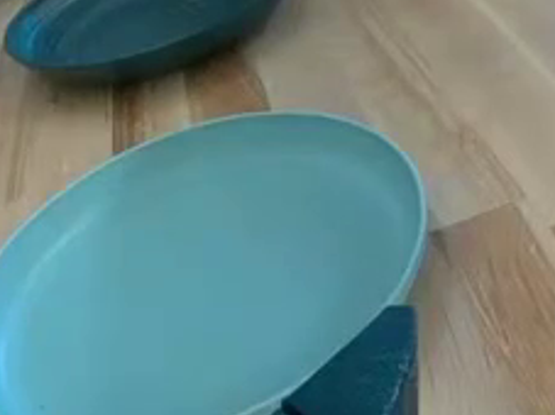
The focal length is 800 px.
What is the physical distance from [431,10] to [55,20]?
0.267 m

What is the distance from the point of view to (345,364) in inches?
3.34

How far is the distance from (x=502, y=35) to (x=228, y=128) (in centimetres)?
16.0

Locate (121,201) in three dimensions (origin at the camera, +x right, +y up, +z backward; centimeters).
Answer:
(-7.2, 0.3, -39.3)

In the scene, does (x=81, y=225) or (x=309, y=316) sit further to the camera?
(x=81, y=225)

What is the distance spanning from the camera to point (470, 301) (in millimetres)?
284

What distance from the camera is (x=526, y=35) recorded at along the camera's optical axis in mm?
417

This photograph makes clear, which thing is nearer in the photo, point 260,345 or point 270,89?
point 260,345

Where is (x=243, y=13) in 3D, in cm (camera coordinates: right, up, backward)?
(-1.9, 11.7, -48.5)

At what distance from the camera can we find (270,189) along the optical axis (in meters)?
0.373

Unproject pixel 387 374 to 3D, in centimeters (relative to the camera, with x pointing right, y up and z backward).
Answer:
(1.1, -1.7, -8.1)

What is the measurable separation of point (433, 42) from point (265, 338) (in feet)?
0.724

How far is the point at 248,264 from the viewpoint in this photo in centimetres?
33.7

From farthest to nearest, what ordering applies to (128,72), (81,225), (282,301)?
(128,72), (81,225), (282,301)

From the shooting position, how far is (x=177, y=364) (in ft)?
1.002

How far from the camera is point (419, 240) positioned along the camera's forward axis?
291mm

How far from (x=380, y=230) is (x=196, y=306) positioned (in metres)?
0.079

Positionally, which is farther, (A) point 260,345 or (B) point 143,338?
(B) point 143,338

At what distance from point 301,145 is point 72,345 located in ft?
0.440

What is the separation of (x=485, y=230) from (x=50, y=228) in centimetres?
19.7

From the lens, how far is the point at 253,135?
393mm

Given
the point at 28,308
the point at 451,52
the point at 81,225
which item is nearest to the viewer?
the point at 28,308

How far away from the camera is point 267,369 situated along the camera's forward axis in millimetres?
288
